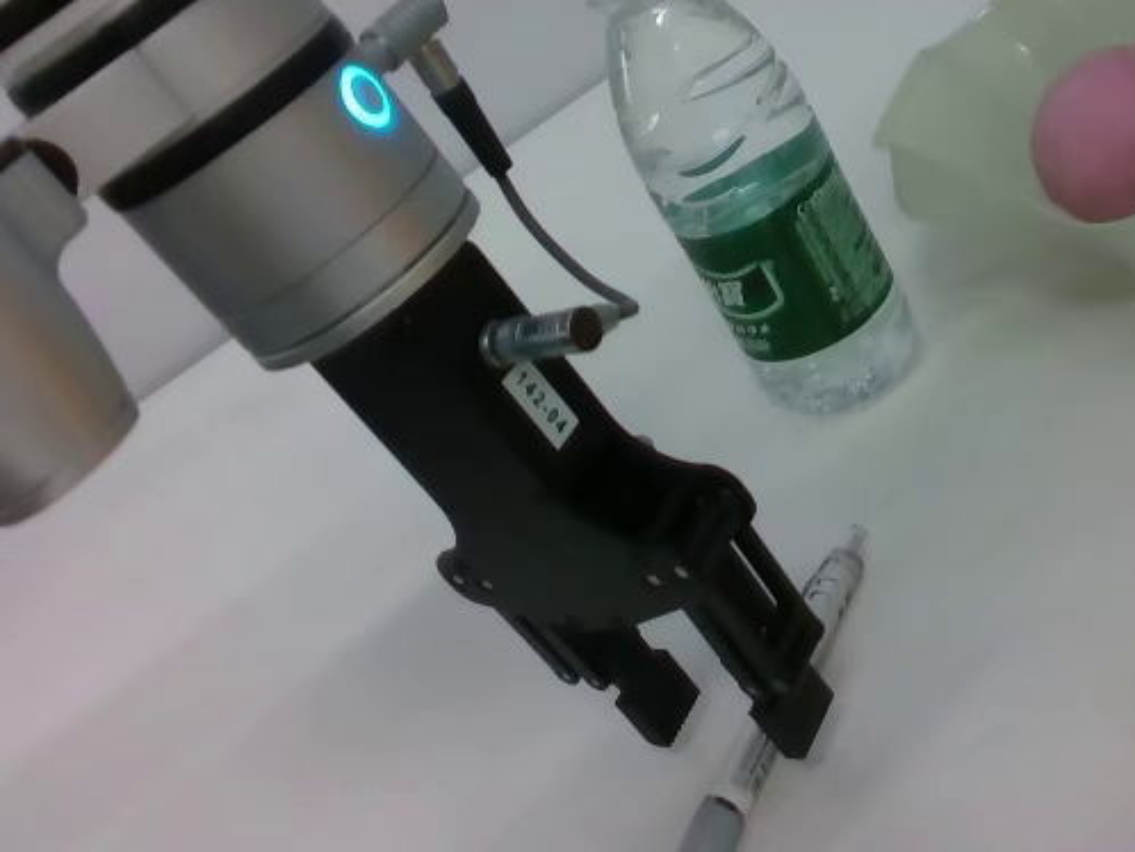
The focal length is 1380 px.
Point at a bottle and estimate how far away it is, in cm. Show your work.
Location: (764, 215)
Endpoints: (650, 198), (815, 115)
Apparent size = √((815 - 650)² + (198 - 115)²) = 185 px
Physical size ≈ 5.9 cm
Distance = focal length × physical size / apparent size = 1380 × 5.9 / 185 = 44.0 cm
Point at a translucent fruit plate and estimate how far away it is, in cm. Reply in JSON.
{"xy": [969, 101], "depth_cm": 53.4}
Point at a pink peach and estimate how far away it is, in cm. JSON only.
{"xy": [1129, 124], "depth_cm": 44.3}
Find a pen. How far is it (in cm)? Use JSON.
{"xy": [835, 579], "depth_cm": 40.3}
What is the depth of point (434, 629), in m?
0.49
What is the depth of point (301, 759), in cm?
46.3
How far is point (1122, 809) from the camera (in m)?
0.31
